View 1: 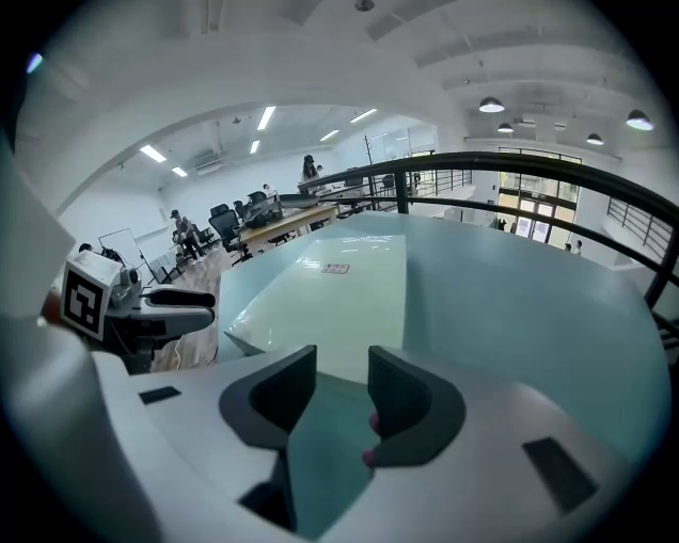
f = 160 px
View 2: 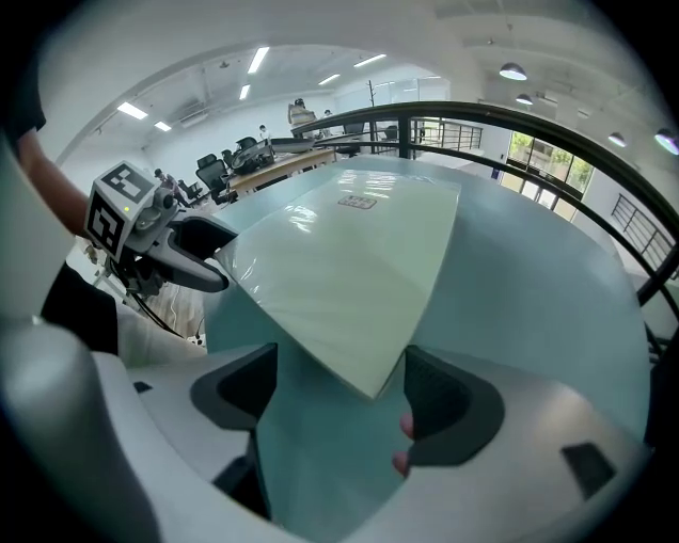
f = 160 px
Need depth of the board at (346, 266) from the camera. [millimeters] 121 mm
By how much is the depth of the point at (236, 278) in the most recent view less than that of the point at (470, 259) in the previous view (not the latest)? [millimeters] 177 mm
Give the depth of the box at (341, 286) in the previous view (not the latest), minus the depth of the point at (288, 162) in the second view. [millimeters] -747 mm
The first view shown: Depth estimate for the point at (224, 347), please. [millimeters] 253 mm
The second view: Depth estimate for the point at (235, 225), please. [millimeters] 376 mm
